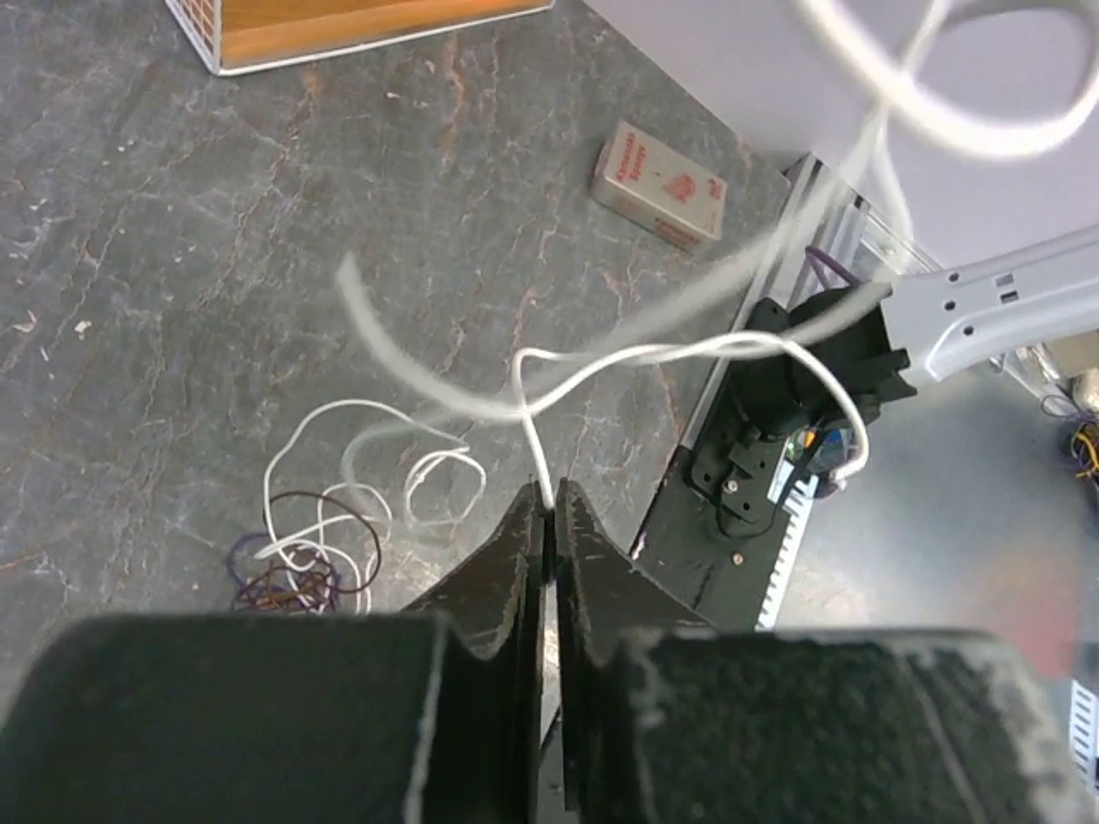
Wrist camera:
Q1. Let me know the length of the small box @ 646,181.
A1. ~0.12 m.

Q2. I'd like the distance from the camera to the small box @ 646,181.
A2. ~0.54 m.

